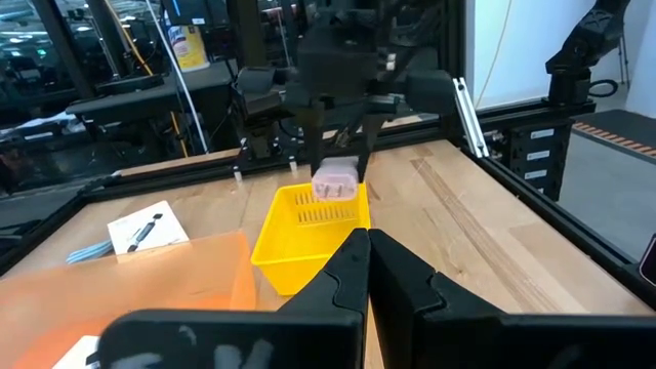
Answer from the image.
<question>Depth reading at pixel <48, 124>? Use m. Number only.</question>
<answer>1.77</answer>
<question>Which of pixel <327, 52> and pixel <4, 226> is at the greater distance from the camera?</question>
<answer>pixel <4, 226></answer>
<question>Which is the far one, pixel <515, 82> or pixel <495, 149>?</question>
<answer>pixel <515, 82></answer>
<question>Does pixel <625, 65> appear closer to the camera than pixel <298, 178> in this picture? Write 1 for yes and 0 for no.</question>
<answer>0</answer>
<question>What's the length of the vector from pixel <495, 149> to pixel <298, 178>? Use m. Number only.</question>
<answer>0.40</answer>
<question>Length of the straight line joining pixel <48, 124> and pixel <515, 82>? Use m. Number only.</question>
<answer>3.55</answer>
